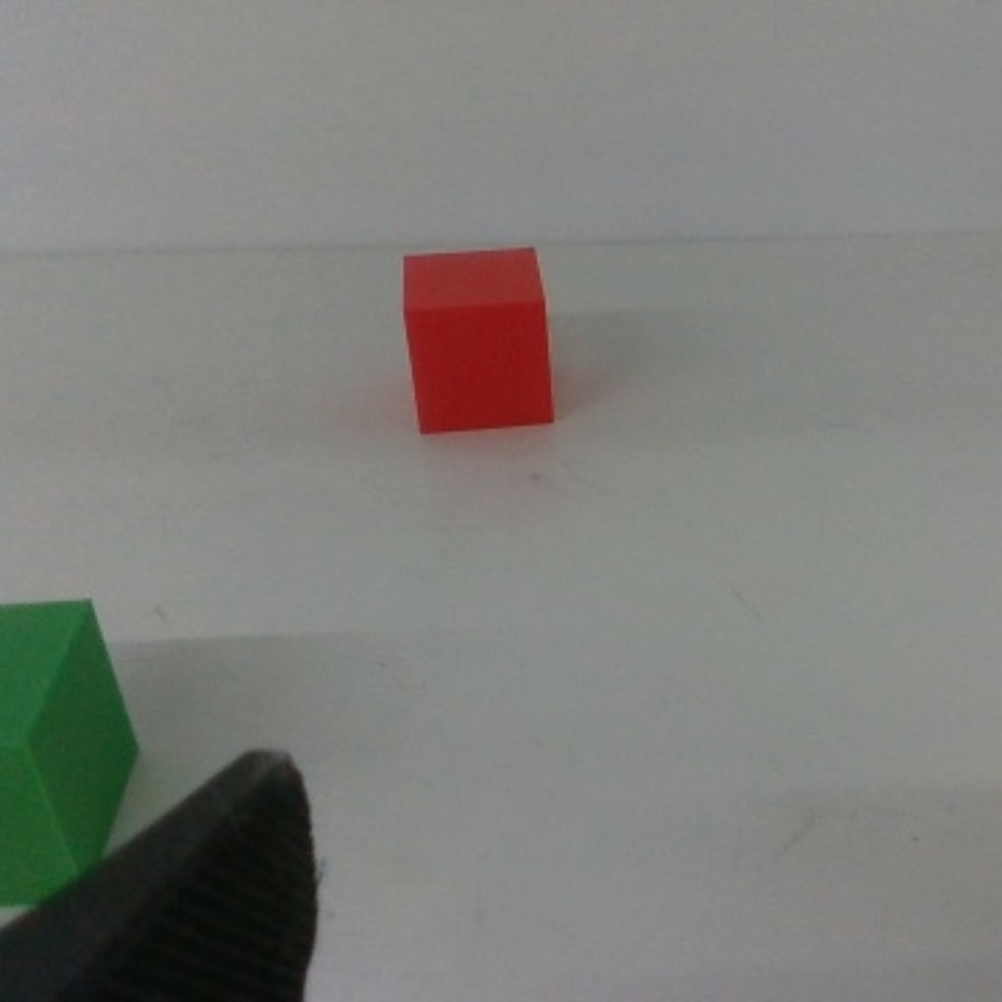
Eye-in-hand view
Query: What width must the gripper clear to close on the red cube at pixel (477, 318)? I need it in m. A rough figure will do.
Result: About 0.05 m, judging by the image.
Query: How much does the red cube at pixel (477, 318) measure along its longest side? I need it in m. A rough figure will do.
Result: Roughly 0.07 m.
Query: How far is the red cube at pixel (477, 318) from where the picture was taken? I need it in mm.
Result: The depth is 456 mm.
